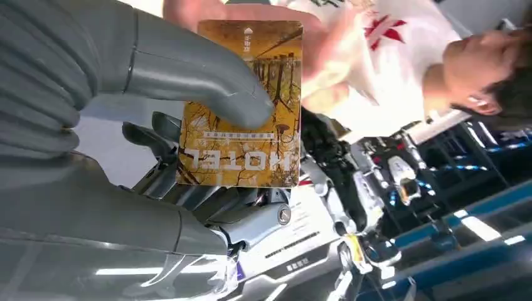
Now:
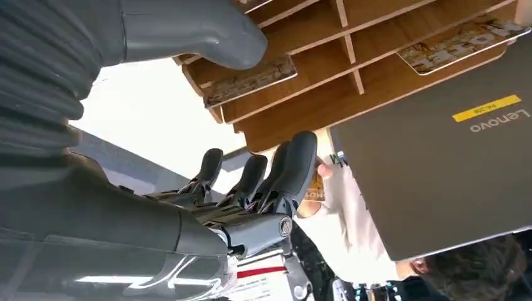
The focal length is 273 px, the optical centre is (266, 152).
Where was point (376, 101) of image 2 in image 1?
out of view
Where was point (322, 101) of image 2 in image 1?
out of view
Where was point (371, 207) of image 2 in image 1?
out of view
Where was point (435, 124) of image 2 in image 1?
out of view
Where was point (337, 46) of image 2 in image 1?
out of view
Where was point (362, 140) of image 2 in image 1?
out of view
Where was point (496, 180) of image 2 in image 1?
out of view
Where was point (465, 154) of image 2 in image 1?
out of view
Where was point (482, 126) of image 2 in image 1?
out of view
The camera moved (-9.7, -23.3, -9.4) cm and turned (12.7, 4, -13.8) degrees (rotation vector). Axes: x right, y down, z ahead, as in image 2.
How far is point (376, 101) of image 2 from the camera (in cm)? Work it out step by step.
Same point in image 1: out of view, so can't triangulate
Depth by eye: about 20.1 cm
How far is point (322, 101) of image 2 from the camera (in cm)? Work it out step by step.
Same point in image 1: out of view, so can't triangulate
Depth by eye: about 21.6 cm
